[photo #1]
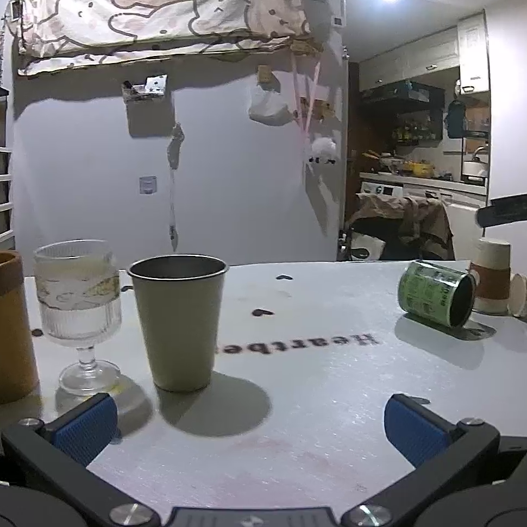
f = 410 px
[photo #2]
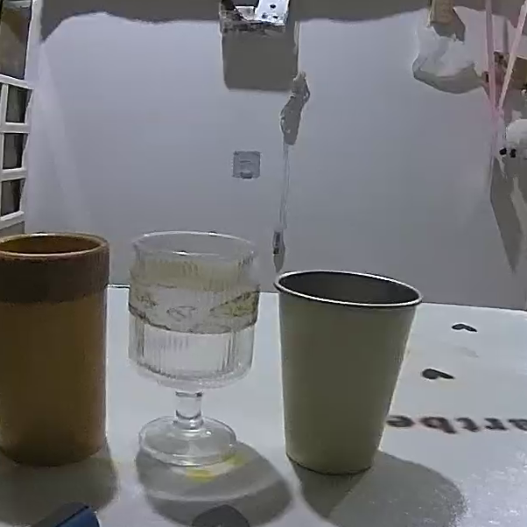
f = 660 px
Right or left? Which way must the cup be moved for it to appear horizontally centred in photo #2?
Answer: Left.
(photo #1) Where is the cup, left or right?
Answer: Left.
